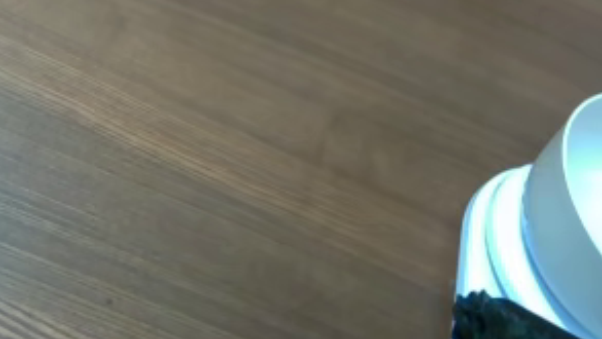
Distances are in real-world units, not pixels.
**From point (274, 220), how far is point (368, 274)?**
Estimated: 2.6 in.

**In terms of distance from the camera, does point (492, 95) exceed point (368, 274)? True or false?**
true

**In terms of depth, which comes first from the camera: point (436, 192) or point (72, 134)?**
Point (72, 134) is nearer the lens.

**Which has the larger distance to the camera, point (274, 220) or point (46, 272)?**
Point (274, 220).

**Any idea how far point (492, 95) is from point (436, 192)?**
Approximately 4.7 in.

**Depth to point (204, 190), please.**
Around 16.4 in.

